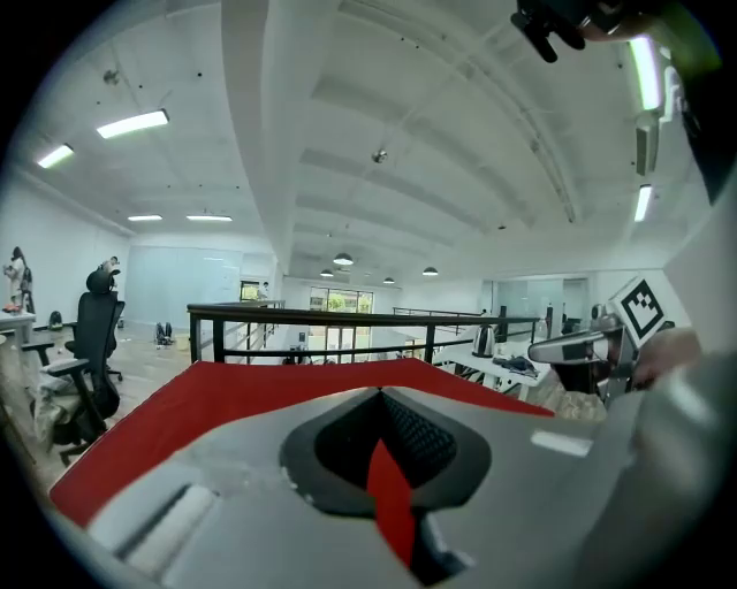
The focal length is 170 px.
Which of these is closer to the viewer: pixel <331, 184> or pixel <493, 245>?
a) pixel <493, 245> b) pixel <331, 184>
b
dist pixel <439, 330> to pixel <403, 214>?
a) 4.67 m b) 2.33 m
a
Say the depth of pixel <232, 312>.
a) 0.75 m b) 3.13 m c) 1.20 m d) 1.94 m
a
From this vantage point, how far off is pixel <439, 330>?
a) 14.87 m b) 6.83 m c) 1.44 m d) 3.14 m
b
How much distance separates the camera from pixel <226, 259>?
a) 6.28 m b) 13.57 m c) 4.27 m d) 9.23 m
c
